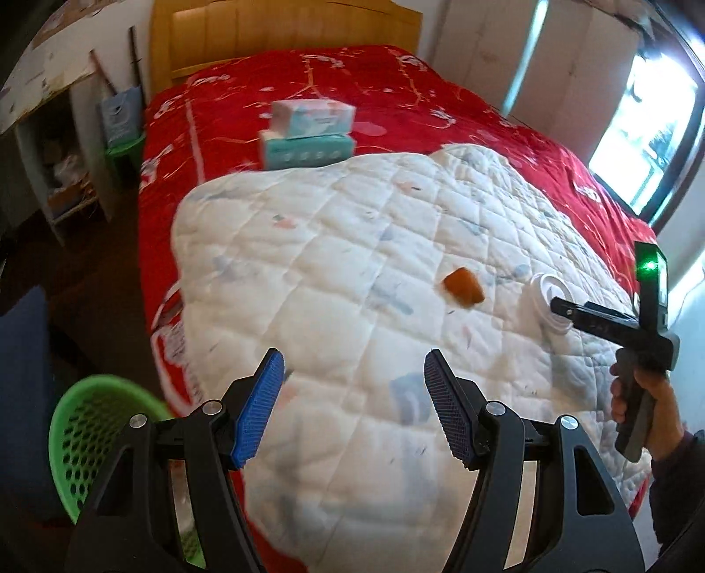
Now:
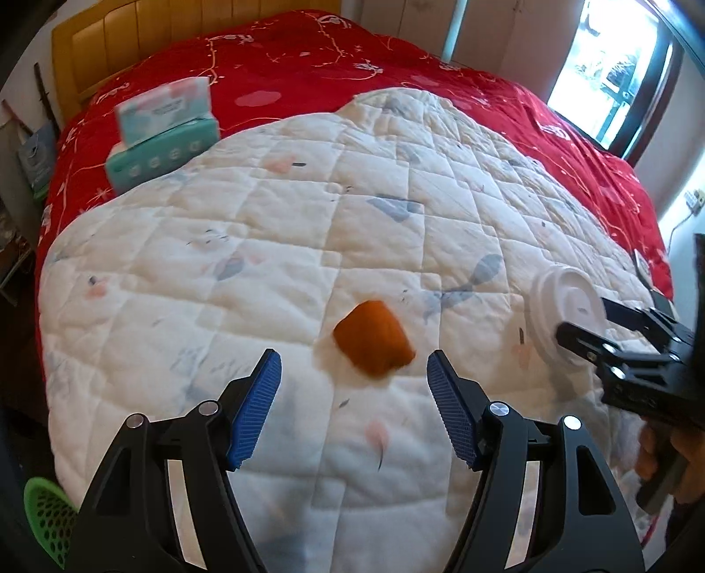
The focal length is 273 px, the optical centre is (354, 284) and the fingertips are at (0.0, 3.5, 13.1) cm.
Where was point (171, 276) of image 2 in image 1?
[350, 230]
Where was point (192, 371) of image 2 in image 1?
[372, 279]
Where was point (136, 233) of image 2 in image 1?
[312, 199]
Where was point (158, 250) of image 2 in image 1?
[336, 213]
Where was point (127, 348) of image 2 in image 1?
[324, 259]
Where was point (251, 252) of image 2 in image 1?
[396, 231]
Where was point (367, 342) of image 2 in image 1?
[462, 287]
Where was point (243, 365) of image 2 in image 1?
[402, 283]
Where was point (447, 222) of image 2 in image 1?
[500, 242]
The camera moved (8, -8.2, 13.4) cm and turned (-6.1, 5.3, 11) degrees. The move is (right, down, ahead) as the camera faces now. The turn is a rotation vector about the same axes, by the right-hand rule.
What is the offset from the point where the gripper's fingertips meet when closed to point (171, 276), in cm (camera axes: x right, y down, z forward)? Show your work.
Same point in image 1: (350, 230)
Lens distortion: too large to triangulate
Depth ≈ 15.8 cm
Right of the camera ≈ -12.7 cm
Down from the camera ≈ -0.6 cm
From the fingertips = (right, down, depth) - fingertips = (-12.7, -0.6, 15.8) - (0.0, 3.5, 13.1) = (-12.7, -4.1, 2.7) cm
Between the fingers? no
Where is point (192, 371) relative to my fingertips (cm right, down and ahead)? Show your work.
Same point in image 1: (372, 279)
Lens distortion: too large to triangulate
Depth ≈ 12.7 cm
Right of the camera ≈ -9.0 cm
Down from the camera ≈ 4.8 cm
From the fingertips = (right, down, depth) - fingertips = (-9.0, 4.8, 12.7) - (0.0, 3.5, 13.1) = (-9.0, 1.3, -0.4) cm
Between the fingers? no
